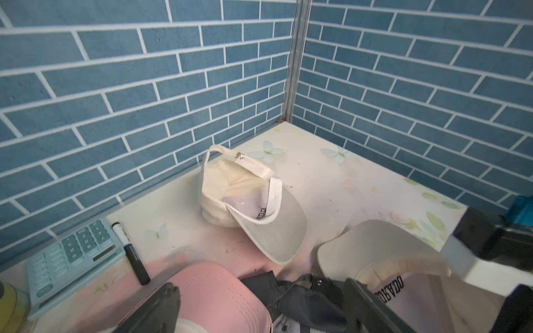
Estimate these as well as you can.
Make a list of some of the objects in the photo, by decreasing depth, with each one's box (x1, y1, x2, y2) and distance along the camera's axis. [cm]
white baseball cap: [199, 145, 307, 265], 44.6 cm
light blue calculator: [26, 218, 125, 320], 28.5 cm
pink cap: [168, 262, 272, 333], 26.0 cm

